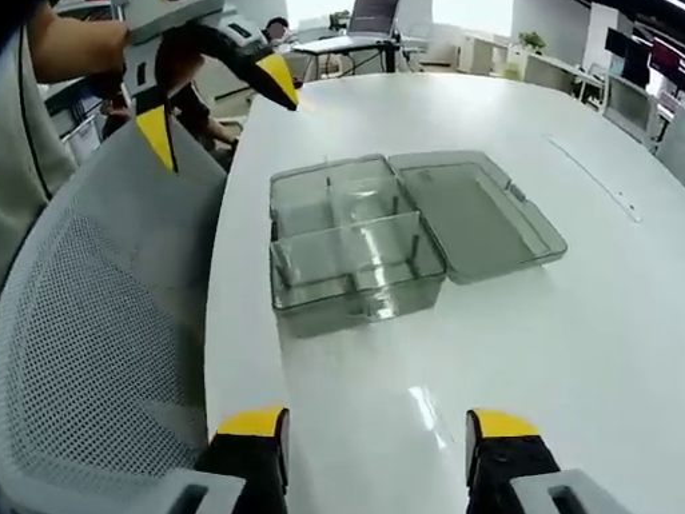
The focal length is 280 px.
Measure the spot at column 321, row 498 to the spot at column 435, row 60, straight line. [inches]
205.7 in

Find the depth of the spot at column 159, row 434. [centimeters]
14.7 cm

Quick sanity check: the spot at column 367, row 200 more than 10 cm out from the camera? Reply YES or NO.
YES

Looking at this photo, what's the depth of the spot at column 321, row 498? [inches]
5.0 in

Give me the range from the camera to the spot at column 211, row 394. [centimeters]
17.9 cm

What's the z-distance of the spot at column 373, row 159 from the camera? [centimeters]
27.7 cm

